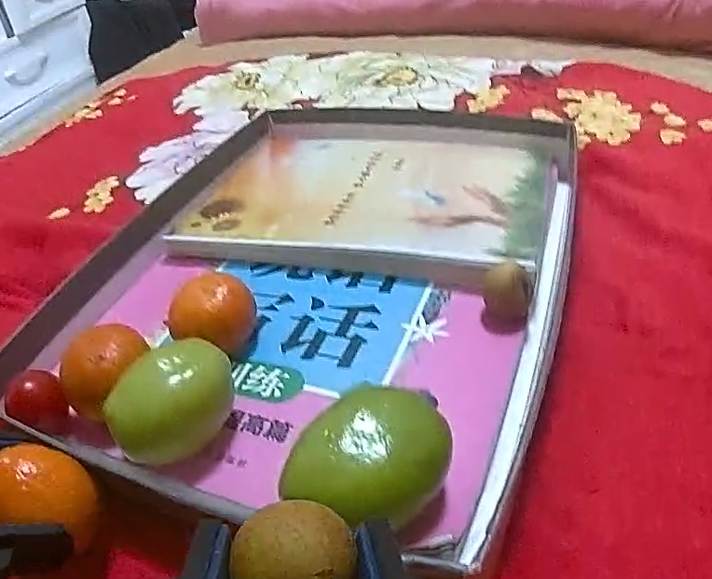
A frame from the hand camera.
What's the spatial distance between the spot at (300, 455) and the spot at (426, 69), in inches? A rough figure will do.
Approx. 17 inches
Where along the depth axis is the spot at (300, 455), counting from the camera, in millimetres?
Approx. 161 millimetres
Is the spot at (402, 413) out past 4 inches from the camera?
Yes
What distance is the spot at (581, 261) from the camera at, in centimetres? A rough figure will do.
Approx. 27 centimetres
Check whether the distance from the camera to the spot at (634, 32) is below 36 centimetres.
No
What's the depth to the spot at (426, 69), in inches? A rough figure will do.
Approx. 20 inches
